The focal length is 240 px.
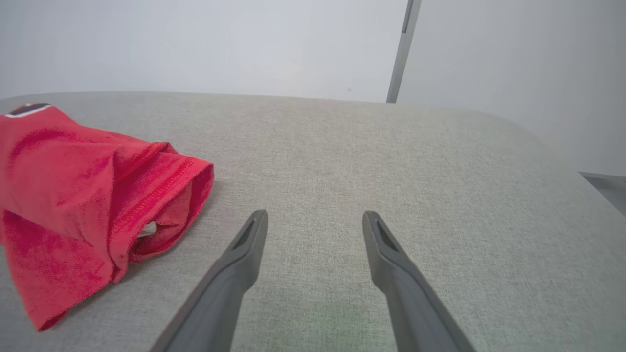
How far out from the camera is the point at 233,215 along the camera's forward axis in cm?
21.3

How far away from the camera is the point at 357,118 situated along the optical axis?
361 millimetres

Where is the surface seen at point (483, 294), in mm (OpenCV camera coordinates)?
(126, 87, 170)

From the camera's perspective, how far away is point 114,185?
0.152 m

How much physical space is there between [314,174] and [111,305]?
19.5 centimetres

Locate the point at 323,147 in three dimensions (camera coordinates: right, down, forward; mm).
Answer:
(14, -33, 292)

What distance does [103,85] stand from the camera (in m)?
0.659

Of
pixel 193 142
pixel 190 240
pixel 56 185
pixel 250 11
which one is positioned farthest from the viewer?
pixel 250 11

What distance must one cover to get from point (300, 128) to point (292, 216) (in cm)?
15.0

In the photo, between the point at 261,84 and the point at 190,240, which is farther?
the point at 261,84

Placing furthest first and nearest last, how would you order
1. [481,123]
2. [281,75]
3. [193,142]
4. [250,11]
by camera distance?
[281,75]
[250,11]
[481,123]
[193,142]

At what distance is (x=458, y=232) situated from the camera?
0.208 metres

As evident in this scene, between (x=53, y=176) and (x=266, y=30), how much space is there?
20.80 inches

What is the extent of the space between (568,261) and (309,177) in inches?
9.45

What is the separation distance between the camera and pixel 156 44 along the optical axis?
581mm

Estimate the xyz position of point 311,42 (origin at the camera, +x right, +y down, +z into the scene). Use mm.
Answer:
(0, -311, 558)

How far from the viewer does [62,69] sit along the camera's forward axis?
2.088ft

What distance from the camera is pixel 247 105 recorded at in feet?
1.261

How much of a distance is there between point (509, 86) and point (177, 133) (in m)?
0.749

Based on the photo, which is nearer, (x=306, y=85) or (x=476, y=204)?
(x=476, y=204)

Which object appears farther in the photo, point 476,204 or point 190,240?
point 476,204

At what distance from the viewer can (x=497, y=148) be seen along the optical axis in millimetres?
325

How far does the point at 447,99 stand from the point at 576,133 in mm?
395
